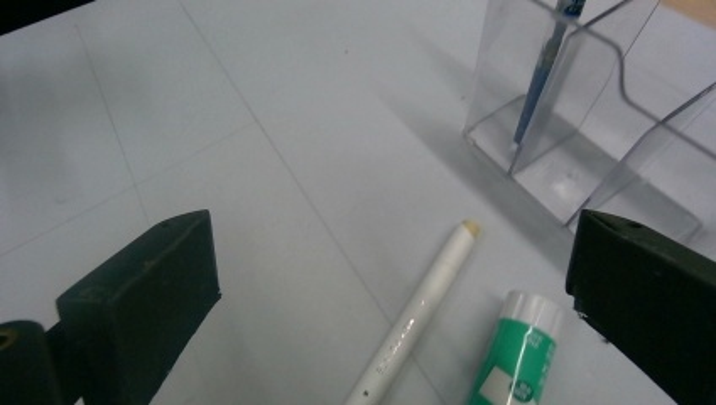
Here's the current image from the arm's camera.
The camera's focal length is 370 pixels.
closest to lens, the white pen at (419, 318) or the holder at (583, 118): the holder
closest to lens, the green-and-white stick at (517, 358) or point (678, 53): the green-and-white stick at (517, 358)
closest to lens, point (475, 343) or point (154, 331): point (154, 331)
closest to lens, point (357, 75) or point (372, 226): point (372, 226)
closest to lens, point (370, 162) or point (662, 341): point (662, 341)
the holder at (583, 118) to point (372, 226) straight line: 4.5 in
